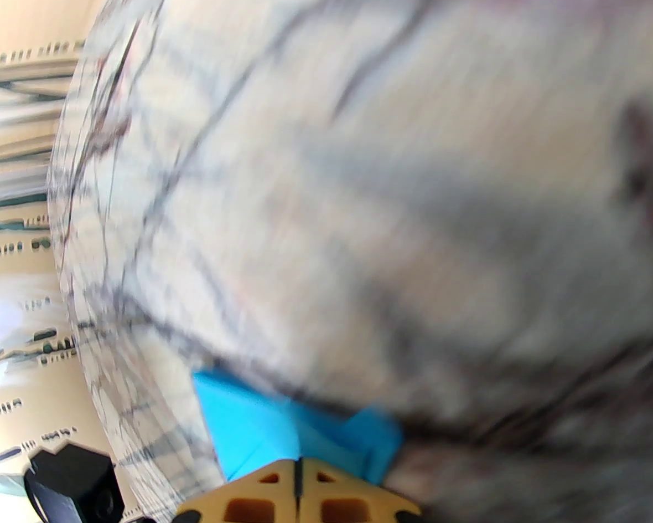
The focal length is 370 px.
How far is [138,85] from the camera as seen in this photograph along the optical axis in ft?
0.421

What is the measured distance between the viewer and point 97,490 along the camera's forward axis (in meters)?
0.119

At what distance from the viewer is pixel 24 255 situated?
50.0 cm

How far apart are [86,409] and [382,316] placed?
2.373 ft

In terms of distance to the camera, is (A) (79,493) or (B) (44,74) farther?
(B) (44,74)

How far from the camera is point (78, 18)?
20.4 centimetres

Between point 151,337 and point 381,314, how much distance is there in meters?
0.135

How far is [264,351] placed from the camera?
9.6cm

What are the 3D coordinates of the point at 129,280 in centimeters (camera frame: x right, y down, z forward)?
(-10.0, 1.0, 17.0)

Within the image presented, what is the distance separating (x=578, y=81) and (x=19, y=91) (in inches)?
18.16

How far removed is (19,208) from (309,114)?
0.705 meters

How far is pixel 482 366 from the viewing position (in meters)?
0.055

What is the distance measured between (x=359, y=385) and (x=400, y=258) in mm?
29

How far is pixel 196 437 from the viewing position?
0.497 ft

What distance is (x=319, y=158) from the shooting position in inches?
2.77

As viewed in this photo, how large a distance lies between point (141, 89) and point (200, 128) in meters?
0.057

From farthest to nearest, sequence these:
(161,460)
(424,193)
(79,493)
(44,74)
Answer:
1. (44,74)
2. (161,460)
3. (79,493)
4. (424,193)

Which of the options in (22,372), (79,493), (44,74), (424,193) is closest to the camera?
(424,193)

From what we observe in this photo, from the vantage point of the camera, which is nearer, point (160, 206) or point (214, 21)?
point (214, 21)

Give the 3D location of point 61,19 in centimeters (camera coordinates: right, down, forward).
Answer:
(-21.9, -20.7, 19.3)

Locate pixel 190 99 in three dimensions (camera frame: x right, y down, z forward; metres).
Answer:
(-0.041, -0.049, 0.100)

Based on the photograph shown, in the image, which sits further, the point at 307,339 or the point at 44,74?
the point at 44,74

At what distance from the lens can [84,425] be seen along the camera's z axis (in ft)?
1.777
